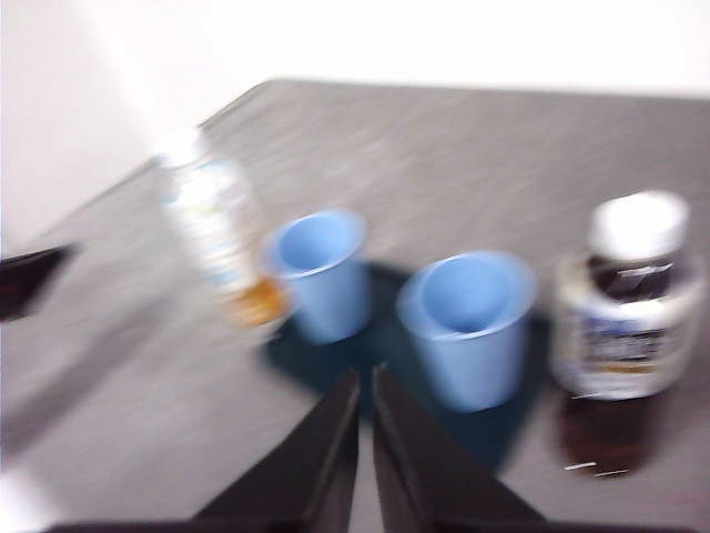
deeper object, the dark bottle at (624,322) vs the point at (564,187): the point at (564,187)
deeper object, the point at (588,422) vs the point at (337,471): the point at (588,422)
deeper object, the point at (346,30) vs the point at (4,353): the point at (346,30)
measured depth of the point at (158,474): 43.6 cm
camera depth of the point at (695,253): 47.1 cm
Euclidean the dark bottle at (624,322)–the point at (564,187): 36.8 cm
